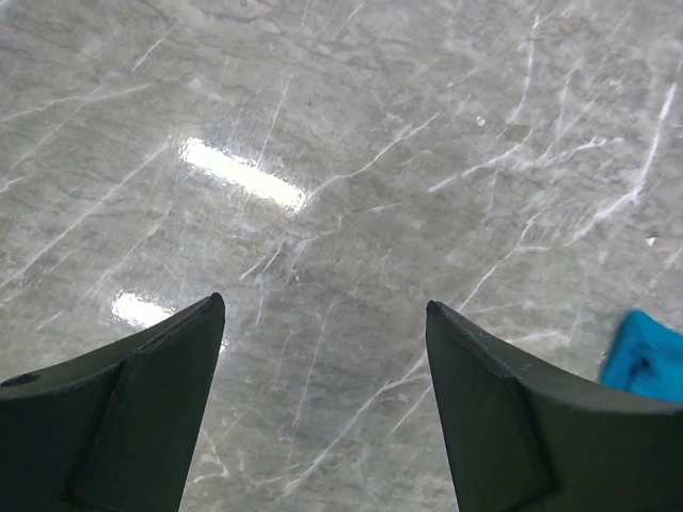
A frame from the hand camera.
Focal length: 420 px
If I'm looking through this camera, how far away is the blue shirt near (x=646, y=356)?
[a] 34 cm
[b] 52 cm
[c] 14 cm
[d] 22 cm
a
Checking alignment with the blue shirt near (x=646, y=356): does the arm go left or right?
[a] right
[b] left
a
